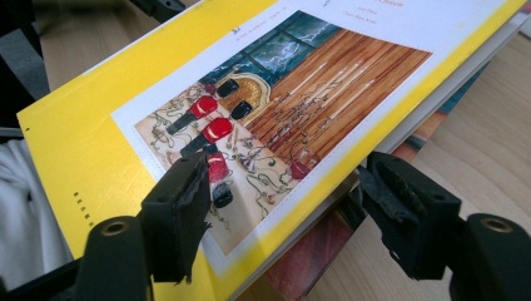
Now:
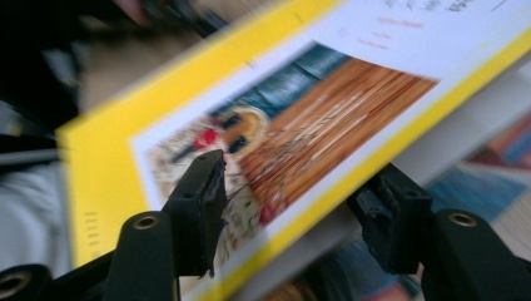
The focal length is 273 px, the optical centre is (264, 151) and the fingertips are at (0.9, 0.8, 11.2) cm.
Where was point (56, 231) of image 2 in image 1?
[33, 197]
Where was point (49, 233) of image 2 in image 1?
[24, 198]
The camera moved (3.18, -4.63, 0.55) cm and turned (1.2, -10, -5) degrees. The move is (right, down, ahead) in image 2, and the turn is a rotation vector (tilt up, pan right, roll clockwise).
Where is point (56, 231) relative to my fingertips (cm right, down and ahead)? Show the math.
In image 1: (33, 197)
Lens distortion: small
Corrected for the turn = (33, 197) rotated by (-1.2, 10, 5) degrees = (102, 181)
Disparity in y = 181 - 231 = -50 px
Pixels from centre = 181 - 151 = 30 px
Depth = (focal length · move down - pixels from centre · move ahead) / disparity = (273 · (-4.63) - 30 · 0.55) / (-50) = (-1263.99 - 16.5) / (-50) = -1280.49 / (-50) = 25.6 cm
Right of the camera ≈ -19.7 cm
Down from the camera ≈ 7.6 cm
From the fingertips = (right, down, depth) - fingertips = (-19.7, 7.6, 25.6) - (0.9, 0.8, 11.2) = (-20.6, 6.8, 14.4) cm
Would closing now pinch that exact spot? no
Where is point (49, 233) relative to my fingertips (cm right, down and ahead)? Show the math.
In image 1: (24, 198)
Lens distortion: small
Corrected for the turn = (24, 198) rotated by (-1.2, 10, 5) degrees = (94, 181)
Disparity in y = 181 - 233 = -52 px
Pixels from centre = 181 - 151 = 30 px
Depth = (focal length · move down - pixels from centre · move ahead) / disparity = (273 · (-4.63) - 30 · 0.55) / (-52) = (-1263.99 - 16.5) / (-52) = -1280.49 / (-52) = 24.6 cm
Right of the camera ≈ -19.6 cm
Down from the camera ≈ 7.5 cm
From the fingertips = (right, down, depth) - fingertips = (-19.6, 7.5, 24.6) - (0.9, 0.8, 11.2) = (-20.5, 6.7, 13.4) cm
Would closing now pinch that exact spot? no
